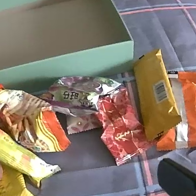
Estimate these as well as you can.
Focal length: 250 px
farther from camera (the yellow wafer packet @ x=0, y=143 vs the gold bar packet @ x=156, y=96) - The gold bar packet.
the yellow wafer packet @ x=0, y=143 / the empty mint-green box @ x=13, y=76 distance - 0.117 meters.
depth reading for the empty mint-green box @ x=13, y=76 - 0.328 meters.
viewer distance to the point at x=141, y=27 - 0.433 meters.
farther object (the point at x=108, y=3 | the point at x=148, y=123) - The point at x=108, y=3.
camera range to the point at x=152, y=187 - 0.261 meters.
